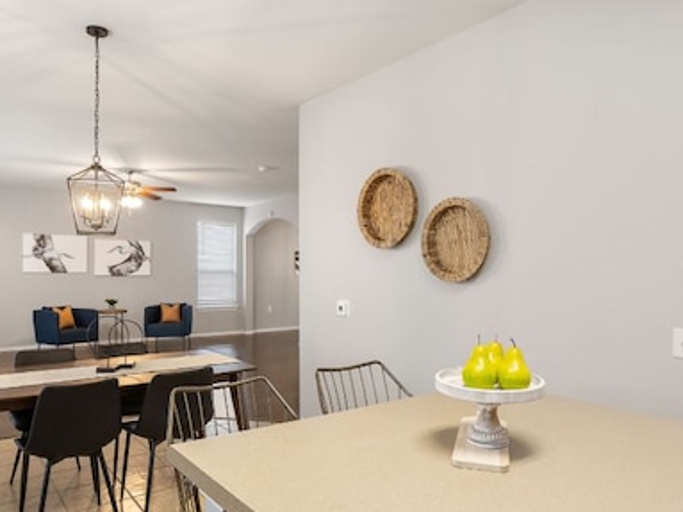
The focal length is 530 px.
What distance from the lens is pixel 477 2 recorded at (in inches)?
106

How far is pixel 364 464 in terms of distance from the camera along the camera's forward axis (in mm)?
1170

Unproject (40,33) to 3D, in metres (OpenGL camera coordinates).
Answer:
(-1.68, 1.23, -2.99)

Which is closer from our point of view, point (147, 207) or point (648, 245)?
point (648, 245)

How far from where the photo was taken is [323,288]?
3.92 m

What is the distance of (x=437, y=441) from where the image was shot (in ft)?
4.39

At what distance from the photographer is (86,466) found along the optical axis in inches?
135

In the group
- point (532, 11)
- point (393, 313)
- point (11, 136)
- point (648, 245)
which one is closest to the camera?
point (648, 245)

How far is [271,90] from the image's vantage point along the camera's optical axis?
12.9 ft

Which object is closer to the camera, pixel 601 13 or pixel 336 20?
pixel 601 13

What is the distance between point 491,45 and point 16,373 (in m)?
3.19

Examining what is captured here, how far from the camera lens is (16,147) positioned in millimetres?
5547

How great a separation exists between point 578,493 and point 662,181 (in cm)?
164

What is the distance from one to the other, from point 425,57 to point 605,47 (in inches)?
42.0

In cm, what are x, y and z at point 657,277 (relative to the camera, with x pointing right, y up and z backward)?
(129, -9, -220)

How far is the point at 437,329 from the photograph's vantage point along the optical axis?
3.05 meters

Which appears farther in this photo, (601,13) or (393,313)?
(393,313)

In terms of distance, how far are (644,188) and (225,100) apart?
9.98ft

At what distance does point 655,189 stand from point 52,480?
363cm

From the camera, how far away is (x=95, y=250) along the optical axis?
29.1 ft

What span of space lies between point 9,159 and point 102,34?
4.01m

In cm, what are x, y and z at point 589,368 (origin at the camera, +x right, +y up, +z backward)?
(110, -51, -238)

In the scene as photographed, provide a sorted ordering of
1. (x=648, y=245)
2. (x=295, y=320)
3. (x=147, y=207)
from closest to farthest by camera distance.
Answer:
(x=648, y=245), (x=147, y=207), (x=295, y=320)
